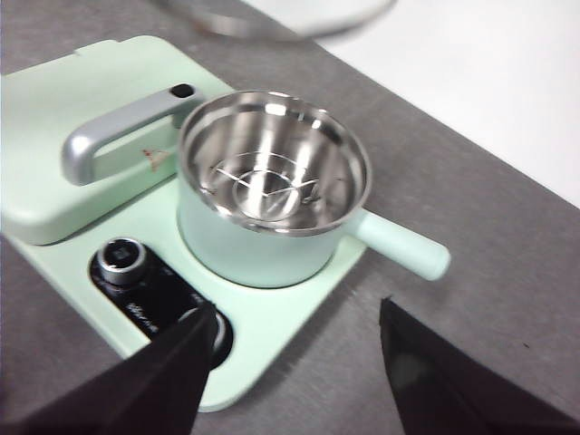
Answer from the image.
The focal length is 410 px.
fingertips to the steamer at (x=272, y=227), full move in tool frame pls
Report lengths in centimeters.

Left by 1.8 cm, down by 3.7 cm, forward by 15.7 cm

